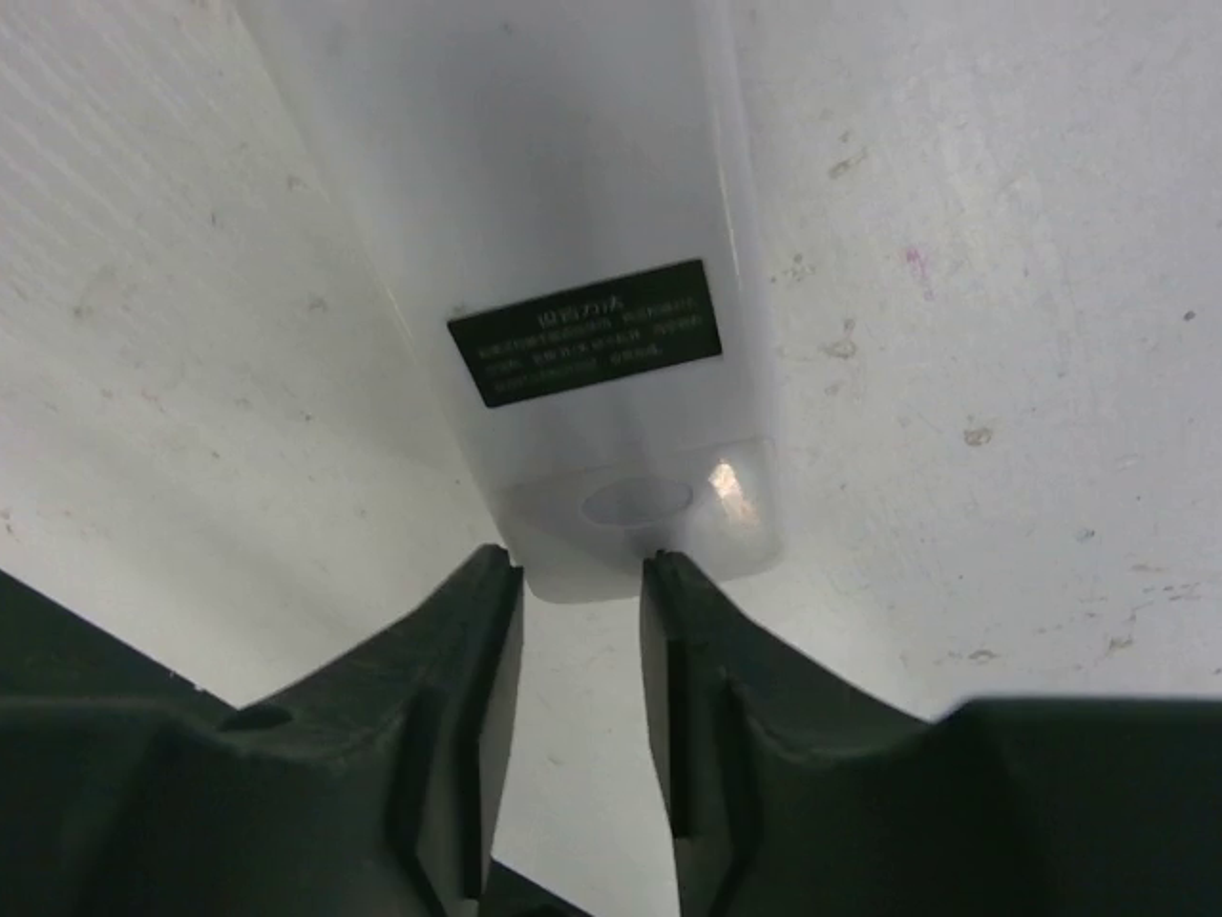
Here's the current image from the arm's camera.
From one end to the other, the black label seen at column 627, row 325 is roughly 3.6 centimeters.
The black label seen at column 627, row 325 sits 11.8 centimeters from the camera.
